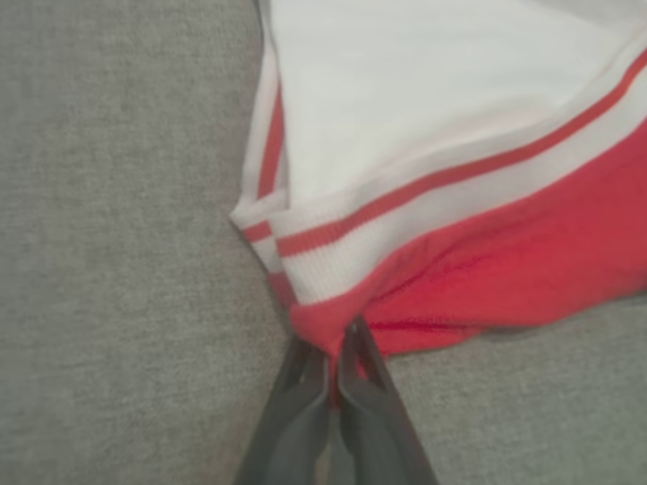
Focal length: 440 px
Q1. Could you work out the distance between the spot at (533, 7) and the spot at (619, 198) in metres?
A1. About 0.065 metres

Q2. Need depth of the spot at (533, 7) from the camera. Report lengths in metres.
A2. About 0.139 metres

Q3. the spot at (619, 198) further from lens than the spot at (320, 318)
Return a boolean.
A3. True

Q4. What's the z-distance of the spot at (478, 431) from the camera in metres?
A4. About 0.098 metres

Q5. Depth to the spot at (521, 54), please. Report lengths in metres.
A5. About 0.128 metres

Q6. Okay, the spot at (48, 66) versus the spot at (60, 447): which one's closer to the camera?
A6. The spot at (60, 447)

